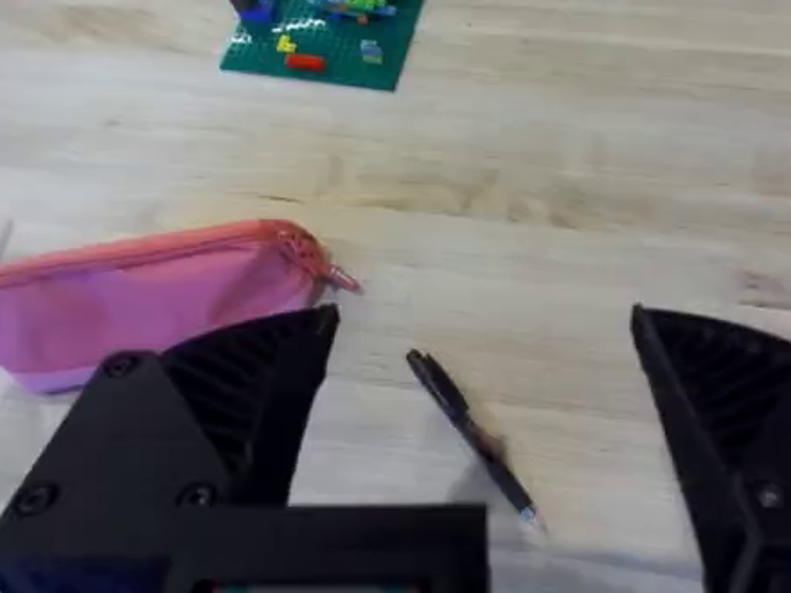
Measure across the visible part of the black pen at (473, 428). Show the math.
True size: about 13.3 cm
Endpoints: (414, 349), (537, 515)
Apparent size = sqrt((537 - 414)^2 + (515 - 349)^2) = 207 px
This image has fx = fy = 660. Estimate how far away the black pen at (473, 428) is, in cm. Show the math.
Depth = focal length * true size / apparent size = 660 * 13.3 / 207 = 42.4 cm
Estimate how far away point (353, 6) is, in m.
0.567
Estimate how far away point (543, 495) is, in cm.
41.5
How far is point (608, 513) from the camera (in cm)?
40.8
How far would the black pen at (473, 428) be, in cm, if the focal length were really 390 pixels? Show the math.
Depth = focal length * true size / apparent size = 390 * 13.3 / 207 = 25.1 cm
